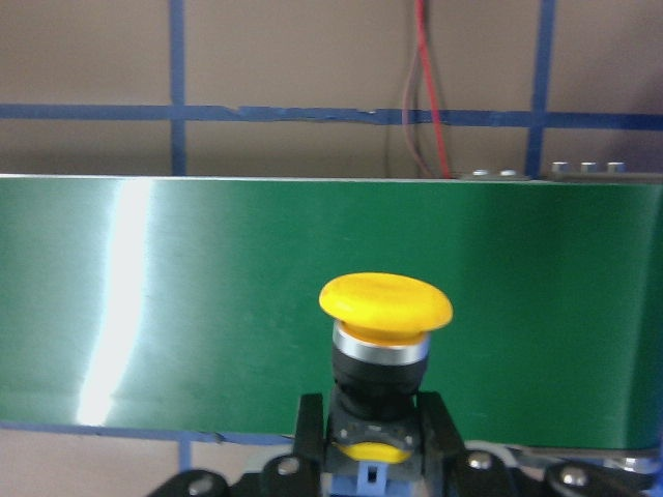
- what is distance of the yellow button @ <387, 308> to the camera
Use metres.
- The yellow button @ <387, 308> sits about 0.141 m away.
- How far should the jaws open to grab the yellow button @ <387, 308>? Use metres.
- It's about 0.040 m across.
